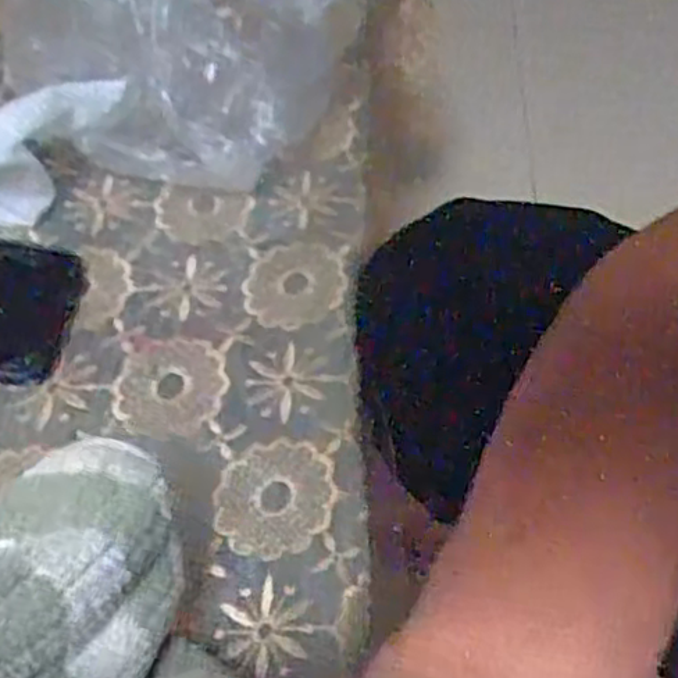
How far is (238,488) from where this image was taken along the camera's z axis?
384 millimetres

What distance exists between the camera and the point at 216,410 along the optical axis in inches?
16.19

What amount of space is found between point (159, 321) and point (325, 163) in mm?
132

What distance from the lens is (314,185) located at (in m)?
0.486

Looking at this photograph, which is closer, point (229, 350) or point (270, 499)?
point (270, 499)

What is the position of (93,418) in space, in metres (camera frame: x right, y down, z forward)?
(-0.109, 0.036, 0.413)

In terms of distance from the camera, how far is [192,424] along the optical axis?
41.0cm

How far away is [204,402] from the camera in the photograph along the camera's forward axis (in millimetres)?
414

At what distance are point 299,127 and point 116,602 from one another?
29.6cm

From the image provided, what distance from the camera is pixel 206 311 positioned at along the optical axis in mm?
443

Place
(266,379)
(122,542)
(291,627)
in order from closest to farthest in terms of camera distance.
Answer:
(122,542) → (291,627) → (266,379)

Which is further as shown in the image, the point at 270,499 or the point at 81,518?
the point at 270,499

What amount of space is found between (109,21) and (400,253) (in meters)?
0.203

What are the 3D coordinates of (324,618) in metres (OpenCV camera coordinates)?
(-0.005, 0.112, 0.351)

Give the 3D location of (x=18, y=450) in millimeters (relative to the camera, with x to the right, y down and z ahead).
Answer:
(-139, 49, 405)

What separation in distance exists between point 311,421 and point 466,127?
615mm

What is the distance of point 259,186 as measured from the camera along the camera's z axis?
486 millimetres

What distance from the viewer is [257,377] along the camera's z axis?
0.418 meters

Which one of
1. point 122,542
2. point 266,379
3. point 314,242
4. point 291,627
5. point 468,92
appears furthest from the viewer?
point 468,92

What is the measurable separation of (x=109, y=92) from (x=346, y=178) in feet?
0.424

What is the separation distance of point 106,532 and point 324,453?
0.412 feet

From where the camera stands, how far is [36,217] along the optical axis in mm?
483
